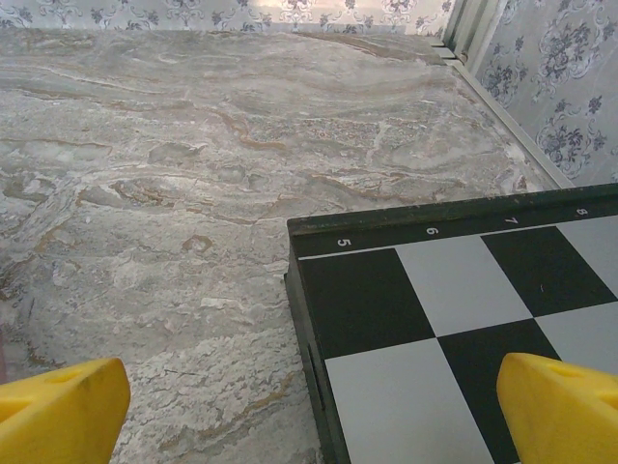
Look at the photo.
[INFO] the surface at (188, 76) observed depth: 304 mm
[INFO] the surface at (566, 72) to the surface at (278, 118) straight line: 266 mm
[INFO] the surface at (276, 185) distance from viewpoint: 231 mm
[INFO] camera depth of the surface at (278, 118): 278 mm
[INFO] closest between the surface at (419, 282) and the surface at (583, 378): The surface at (583, 378)
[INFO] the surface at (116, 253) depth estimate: 187 mm
